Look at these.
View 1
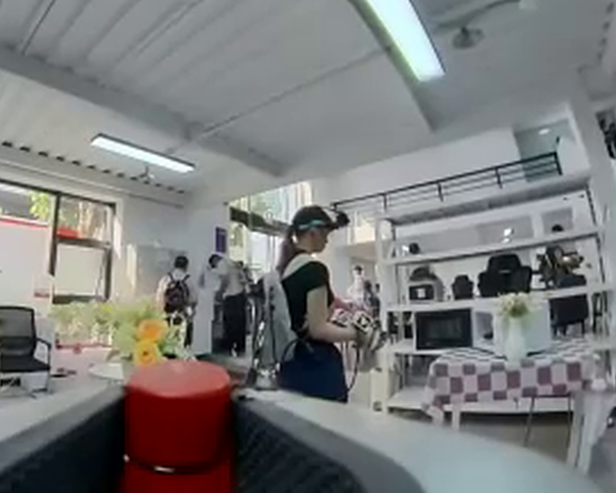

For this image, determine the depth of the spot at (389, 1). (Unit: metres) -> 1.62 metres.
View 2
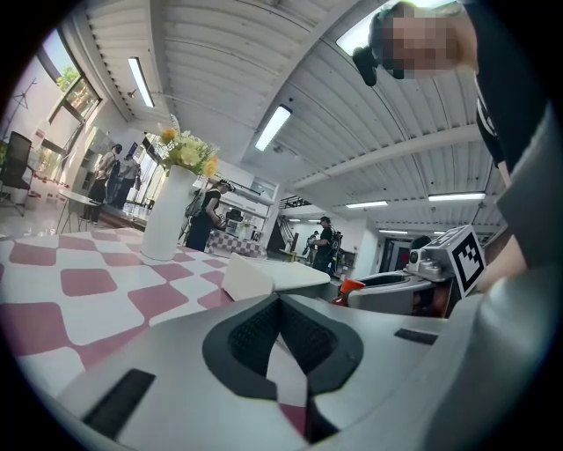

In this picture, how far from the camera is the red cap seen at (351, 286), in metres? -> 0.15 metres.
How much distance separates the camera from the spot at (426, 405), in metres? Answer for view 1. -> 1.84 metres.
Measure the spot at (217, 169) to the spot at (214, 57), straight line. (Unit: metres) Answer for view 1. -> 2.30 metres.
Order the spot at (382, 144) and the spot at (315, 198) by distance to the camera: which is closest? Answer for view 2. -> The spot at (382, 144).
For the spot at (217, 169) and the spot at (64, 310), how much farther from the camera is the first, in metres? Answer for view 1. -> 0.94 metres.
